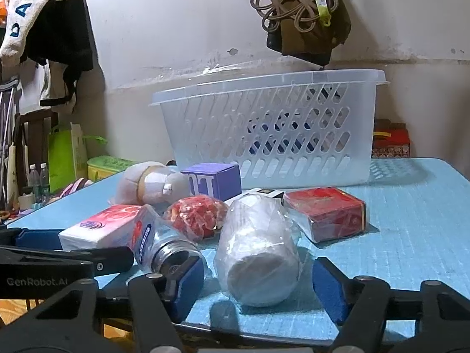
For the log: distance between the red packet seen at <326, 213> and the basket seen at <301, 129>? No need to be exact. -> About 139 mm apart.
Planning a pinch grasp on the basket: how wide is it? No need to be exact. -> I'd estimate 128 mm.
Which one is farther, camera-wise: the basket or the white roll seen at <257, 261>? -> The basket lies farther out.
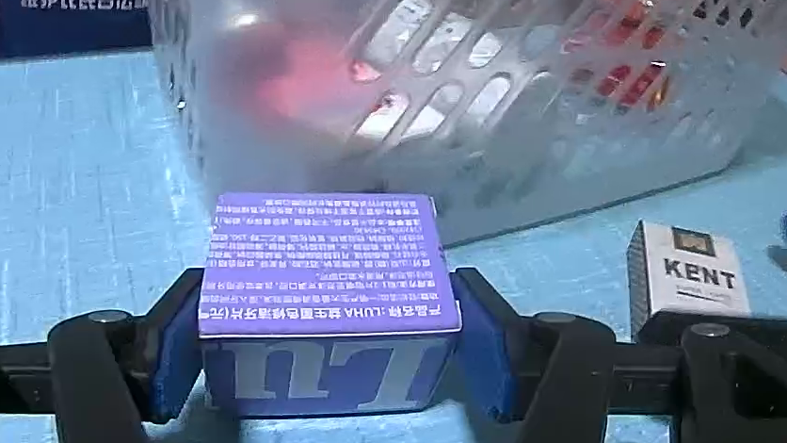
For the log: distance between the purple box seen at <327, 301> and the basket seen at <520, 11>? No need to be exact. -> About 89 mm apart.
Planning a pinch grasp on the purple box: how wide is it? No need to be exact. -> I'd estimate 51 mm.
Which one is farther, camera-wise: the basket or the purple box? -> The basket lies farther out.
